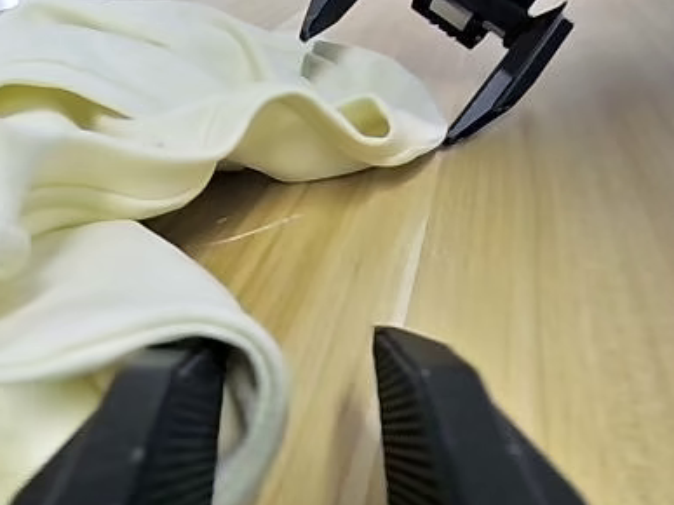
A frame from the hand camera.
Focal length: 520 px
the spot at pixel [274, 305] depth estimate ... 6.1 inches.
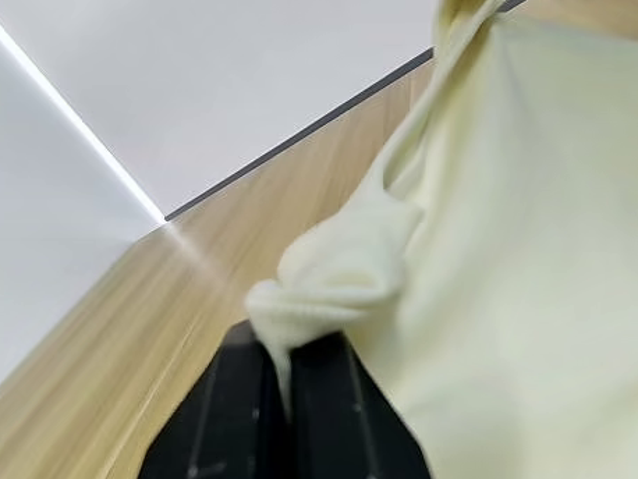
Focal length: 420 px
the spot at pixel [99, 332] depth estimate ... 22.2 inches.
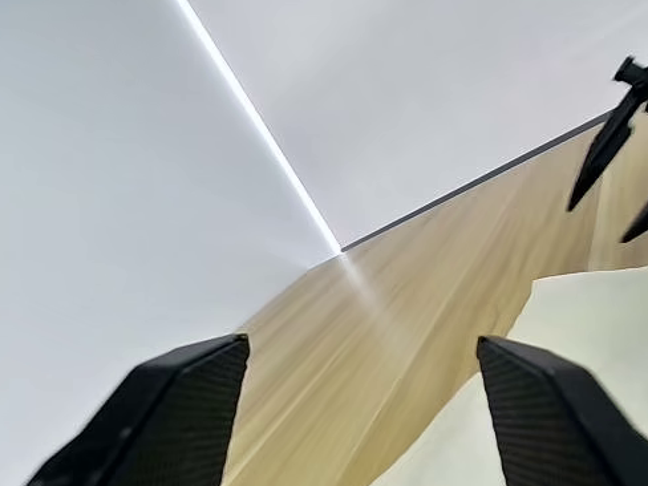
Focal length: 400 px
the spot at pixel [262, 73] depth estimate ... 35.1 inches.
